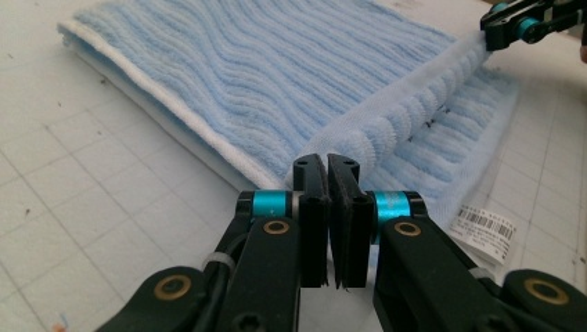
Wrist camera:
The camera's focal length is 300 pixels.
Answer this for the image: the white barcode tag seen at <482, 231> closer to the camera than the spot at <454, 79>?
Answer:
Yes.
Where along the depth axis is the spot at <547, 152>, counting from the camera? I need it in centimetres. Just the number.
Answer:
21.0
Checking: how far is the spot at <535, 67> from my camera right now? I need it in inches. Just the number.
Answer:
12.3
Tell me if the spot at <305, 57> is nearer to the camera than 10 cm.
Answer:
No.
